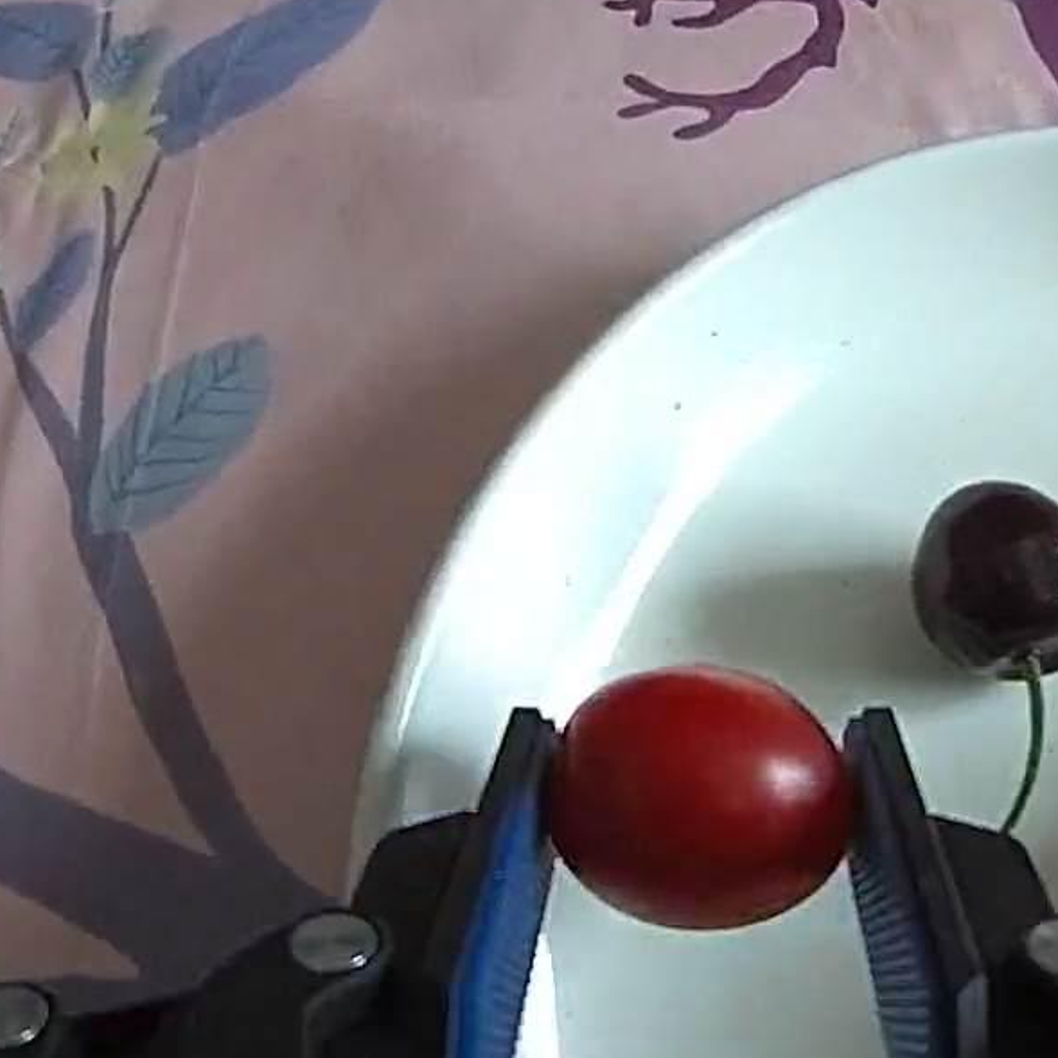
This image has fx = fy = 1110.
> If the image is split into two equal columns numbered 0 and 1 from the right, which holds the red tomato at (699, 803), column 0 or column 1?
column 0
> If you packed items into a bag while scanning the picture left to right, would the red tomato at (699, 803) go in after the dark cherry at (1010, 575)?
no
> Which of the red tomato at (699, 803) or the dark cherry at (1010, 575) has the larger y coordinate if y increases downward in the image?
the red tomato
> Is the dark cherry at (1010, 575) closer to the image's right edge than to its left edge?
yes
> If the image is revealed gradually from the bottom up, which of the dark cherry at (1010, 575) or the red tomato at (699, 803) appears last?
the dark cherry
